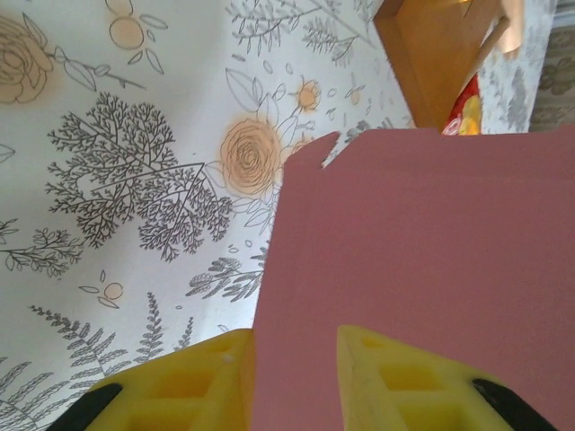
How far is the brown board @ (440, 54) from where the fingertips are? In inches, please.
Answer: It's 10.9 in.
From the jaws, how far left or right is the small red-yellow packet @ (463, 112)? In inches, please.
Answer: That's 6.5 in right.
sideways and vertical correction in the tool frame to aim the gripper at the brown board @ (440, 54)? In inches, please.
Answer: Move 4.7 in right and 2.6 in up.
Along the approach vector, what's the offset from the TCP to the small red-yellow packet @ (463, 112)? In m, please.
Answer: About 0.281 m.
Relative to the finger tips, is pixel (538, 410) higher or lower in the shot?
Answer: In the shot, pixel (538, 410) appears lower than the finger tips.
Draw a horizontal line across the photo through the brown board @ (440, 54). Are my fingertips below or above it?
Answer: The fingertips appear below the brown board @ (440, 54) in the photo.
